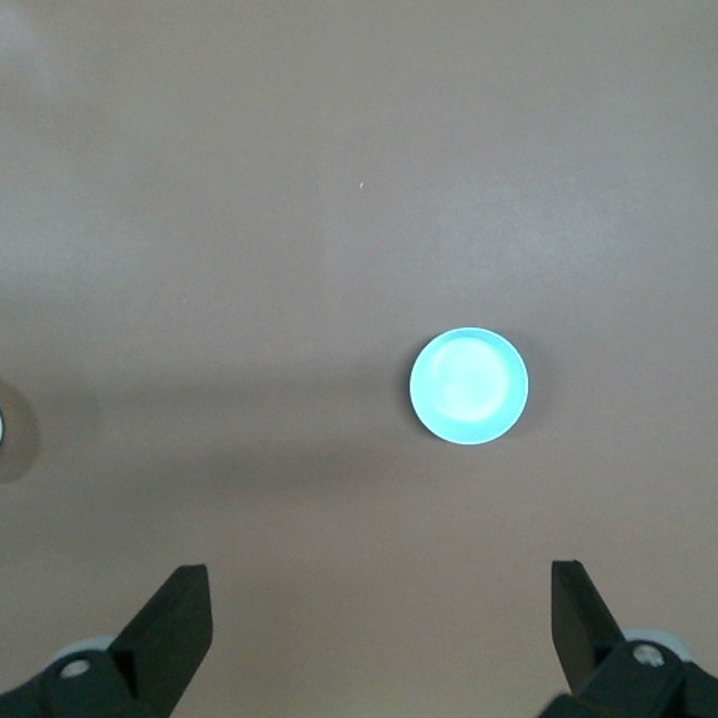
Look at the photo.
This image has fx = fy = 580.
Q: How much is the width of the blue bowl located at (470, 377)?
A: My estimate is 4.8 in.
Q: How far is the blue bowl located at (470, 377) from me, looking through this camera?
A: Approximately 24.5 in.
